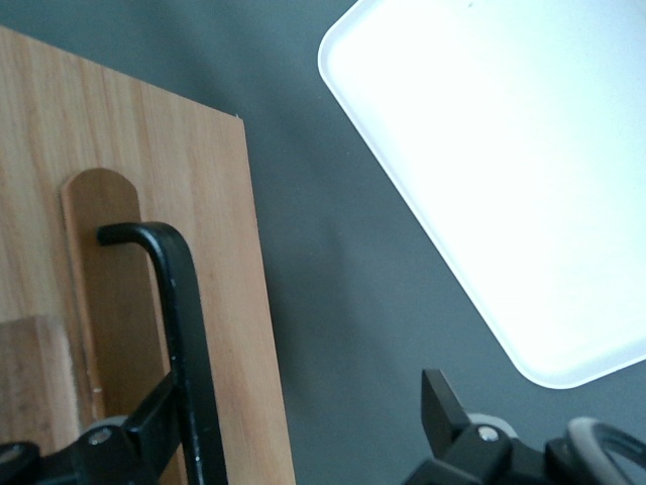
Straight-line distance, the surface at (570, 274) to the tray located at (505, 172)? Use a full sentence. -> The surface at (570, 274) and the tray located at (505, 172) sit about 96mm from each other.
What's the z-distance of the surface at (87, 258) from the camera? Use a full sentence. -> The picture puts the surface at (87, 258) at a depth of 141mm.
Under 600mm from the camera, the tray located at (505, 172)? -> yes
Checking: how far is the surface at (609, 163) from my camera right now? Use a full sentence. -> The estimated depth of the surface at (609, 163) from the camera is 287mm.
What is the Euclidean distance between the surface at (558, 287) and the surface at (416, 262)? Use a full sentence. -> In the real scene, the surface at (558, 287) and the surface at (416, 262) are separated by 116mm, point to point.
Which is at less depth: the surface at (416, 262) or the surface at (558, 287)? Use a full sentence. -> Looking at the surface at (416, 262) and the surface at (558, 287), the camera sits closer to the surface at (558, 287).
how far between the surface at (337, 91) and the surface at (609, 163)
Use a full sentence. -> The surface at (337, 91) and the surface at (609, 163) sit about 230mm from each other.
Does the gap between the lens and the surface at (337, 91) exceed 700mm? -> no
